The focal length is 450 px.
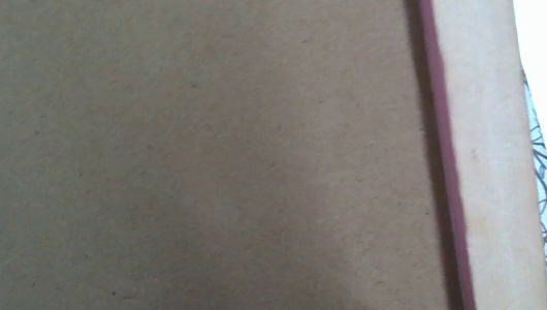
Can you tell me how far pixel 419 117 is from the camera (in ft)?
0.298

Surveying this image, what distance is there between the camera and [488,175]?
86 millimetres

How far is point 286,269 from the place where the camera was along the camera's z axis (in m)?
0.096

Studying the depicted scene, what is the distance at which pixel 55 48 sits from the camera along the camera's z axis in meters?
0.102

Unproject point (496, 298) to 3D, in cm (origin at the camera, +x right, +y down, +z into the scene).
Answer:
(4.7, 3.0, 8.6)

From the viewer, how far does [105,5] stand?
0.101m

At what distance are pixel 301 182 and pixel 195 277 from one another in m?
0.031

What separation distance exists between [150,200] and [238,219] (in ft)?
0.063

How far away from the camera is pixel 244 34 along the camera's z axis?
97 millimetres

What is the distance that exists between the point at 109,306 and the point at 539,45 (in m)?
0.126

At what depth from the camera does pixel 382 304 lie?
93mm

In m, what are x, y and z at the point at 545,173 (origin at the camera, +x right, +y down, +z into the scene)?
(0.064, 0.004, 0.097)

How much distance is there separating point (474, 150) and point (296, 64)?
0.134 ft

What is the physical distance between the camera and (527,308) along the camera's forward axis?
8.5 centimetres

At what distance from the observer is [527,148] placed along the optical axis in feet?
0.276

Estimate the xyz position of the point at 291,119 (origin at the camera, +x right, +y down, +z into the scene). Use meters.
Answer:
(0.004, -0.007, 0.096)

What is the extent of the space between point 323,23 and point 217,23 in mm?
22

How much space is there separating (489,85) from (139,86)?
72 mm
